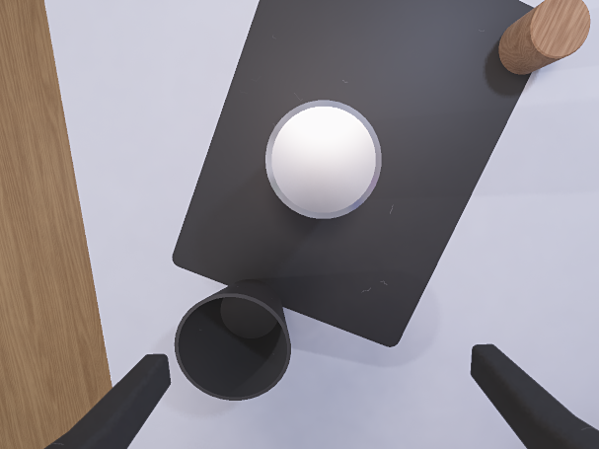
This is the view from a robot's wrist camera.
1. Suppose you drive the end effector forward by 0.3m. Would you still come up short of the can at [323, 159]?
no
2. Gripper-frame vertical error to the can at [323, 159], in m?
0.059m up
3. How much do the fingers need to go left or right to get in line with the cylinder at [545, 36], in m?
0.166m to the right
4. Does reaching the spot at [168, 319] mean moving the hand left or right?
left
